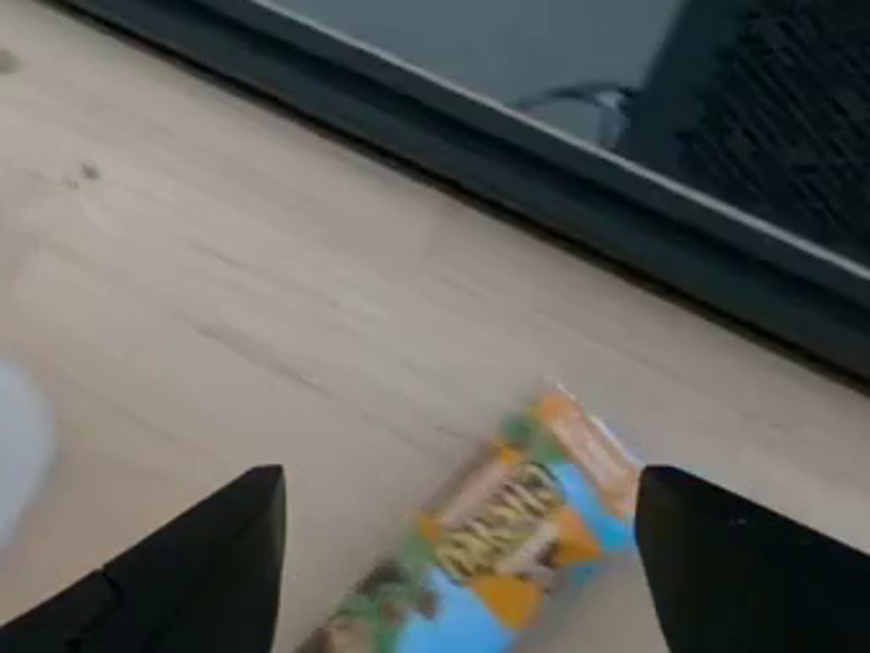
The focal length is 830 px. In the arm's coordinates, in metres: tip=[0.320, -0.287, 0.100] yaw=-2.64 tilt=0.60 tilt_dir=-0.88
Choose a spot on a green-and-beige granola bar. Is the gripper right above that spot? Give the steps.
Green-and-beige granola bar: at (447, 595)
Going straight down, the gripper lands at: (477, 518)
Offset right in the image: about -0.007 m
Offset up in the image: about -0.017 m
Image right, in the arm's axes = (cos(yaw), sin(yaw)) = (cos(-2.64), sin(-2.64)) = (-0.877, -0.481)
Image up, in the arm's axes = (-sin(yaw), cos(yaw)) = (0.481, -0.877)
Move = offset right * image right + offset up * image up = -0.007 * (-0.877, -0.481) + (-0.017) * (0.481, -0.877) = (-0.002, 0.018) m
Target = tip + move = (0.320, -0.287) + (-0.002, 0.018) = (0.318, -0.269) m
Length of the move = sqrt((-0.002)^2 + 0.018^2) = 0.018 m
Lined up (within 0.02 m)? 0.018 < 0.02, so yes
